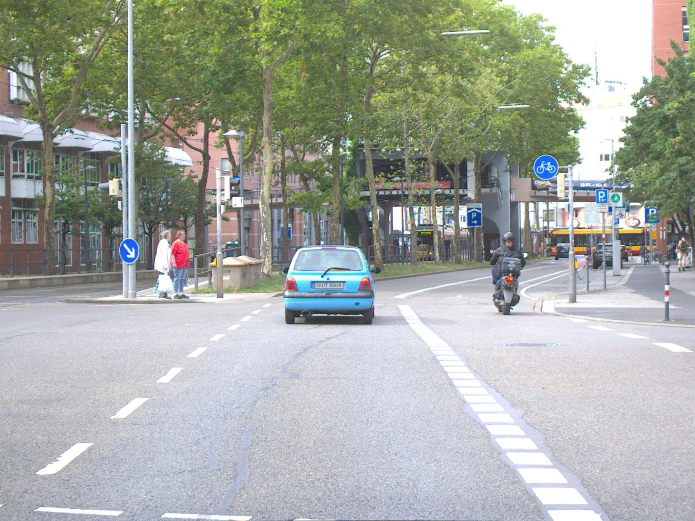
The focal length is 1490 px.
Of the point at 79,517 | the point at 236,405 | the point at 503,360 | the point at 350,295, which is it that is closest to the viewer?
the point at 79,517

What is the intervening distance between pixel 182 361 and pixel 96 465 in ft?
25.1

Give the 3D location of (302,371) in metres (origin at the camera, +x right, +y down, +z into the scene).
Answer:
(-0.50, 1.21, 16.27)

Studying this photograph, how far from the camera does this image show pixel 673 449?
34.5ft

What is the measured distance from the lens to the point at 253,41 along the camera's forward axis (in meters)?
45.0

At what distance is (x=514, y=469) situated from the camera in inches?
377

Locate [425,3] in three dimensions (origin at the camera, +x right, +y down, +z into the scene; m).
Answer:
(2.84, -9.27, 53.85)

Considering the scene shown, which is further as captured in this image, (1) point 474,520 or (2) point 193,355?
(2) point 193,355

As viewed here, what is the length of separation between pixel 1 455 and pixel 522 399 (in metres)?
5.14

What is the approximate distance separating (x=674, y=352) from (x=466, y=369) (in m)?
3.44

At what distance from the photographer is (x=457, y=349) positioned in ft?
62.2

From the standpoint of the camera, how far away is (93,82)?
2349 inches

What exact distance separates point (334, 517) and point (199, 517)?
722 mm

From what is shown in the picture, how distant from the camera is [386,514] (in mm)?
8093

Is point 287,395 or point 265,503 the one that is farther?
point 287,395

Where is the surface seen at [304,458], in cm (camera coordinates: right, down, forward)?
(-29, 132, 999)

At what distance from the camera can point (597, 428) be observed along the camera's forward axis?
38.2ft

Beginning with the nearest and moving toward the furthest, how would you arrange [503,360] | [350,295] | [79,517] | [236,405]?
[79,517], [236,405], [503,360], [350,295]

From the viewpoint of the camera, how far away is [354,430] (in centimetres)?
1131

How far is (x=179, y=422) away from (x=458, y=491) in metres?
3.63

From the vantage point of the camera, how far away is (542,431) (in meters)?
11.2

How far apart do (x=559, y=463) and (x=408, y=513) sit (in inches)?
79.1

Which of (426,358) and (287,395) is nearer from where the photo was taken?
(287,395)
